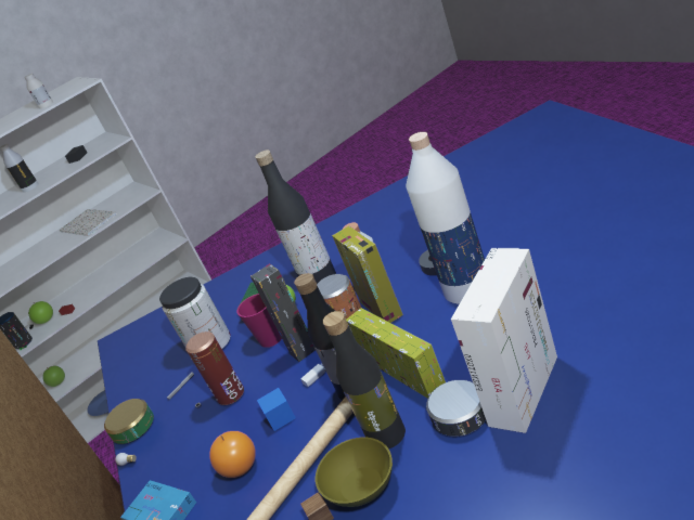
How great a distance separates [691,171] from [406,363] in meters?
0.69

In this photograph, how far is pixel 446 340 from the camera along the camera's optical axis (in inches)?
48.07

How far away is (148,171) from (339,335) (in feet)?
6.03

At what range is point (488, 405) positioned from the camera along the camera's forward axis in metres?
1.01

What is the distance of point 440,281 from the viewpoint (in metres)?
1.29

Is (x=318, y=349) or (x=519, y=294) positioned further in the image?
(x=318, y=349)

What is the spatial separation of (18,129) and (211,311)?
1537 millimetres

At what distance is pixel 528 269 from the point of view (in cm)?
100.1

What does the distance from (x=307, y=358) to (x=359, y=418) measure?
0.28 meters

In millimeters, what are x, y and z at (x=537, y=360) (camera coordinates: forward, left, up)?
(1036, -268, -142)

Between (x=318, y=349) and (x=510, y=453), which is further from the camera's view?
(x=318, y=349)

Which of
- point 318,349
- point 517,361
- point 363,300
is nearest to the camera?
point 517,361

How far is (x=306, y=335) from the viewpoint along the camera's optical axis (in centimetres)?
129.9

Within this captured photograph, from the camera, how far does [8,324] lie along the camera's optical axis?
242.9cm

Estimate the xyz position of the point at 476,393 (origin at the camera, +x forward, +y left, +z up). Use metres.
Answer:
(1.050, -0.186, -0.192)

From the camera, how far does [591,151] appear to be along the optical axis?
156.0cm

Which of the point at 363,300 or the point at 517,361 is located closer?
the point at 517,361

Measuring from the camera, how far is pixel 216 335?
1402 mm

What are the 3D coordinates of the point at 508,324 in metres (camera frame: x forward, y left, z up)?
(0.948, -0.208, -0.084)

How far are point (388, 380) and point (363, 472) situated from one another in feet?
0.61

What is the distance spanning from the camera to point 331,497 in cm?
100.2

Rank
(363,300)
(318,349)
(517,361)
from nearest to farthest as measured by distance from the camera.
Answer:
(517,361), (318,349), (363,300)

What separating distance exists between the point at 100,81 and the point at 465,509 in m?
2.00
